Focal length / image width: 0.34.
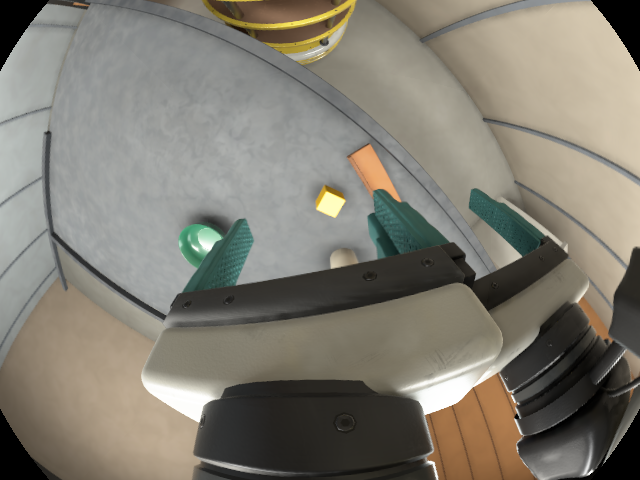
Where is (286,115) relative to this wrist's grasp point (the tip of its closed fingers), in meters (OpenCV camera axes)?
(-0.062, -0.239, 0.216)

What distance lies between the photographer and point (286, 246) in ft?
1.899

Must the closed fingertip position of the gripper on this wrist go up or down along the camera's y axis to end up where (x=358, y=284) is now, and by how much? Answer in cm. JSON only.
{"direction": "down", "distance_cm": 3.4}

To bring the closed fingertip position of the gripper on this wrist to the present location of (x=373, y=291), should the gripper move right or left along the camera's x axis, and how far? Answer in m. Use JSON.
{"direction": "right", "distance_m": 0.024}

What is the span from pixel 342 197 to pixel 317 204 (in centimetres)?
5.7

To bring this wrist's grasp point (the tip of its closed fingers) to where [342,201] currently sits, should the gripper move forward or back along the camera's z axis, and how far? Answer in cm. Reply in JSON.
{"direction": "forward", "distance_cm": 28.1}

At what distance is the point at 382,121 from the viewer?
1200mm

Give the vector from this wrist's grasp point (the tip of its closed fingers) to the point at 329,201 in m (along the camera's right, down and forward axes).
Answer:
(0.029, -0.062, 0.279)

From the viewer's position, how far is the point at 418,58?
3.115 ft

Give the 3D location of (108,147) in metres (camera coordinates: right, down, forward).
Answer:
(-0.594, -0.260, 0.365)

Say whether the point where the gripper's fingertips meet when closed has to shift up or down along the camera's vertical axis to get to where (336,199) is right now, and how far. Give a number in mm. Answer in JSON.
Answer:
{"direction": "up", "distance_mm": 67}

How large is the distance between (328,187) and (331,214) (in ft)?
0.203

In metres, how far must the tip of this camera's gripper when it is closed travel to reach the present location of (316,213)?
0.349

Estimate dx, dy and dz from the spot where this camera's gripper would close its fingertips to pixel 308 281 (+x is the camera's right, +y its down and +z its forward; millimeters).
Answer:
(4, 35, -111)

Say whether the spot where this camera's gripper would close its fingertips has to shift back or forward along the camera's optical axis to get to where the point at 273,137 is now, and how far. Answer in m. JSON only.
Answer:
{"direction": "forward", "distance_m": 0.240}

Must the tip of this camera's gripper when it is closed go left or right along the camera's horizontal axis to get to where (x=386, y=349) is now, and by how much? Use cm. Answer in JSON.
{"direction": "right", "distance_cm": 2.3}

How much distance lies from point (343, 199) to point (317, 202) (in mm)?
61

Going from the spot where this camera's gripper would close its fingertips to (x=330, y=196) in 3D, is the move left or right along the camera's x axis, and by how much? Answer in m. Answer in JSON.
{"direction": "right", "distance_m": 0.030}

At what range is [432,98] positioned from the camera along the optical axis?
110.0 centimetres

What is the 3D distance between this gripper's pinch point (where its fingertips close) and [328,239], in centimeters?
39.1
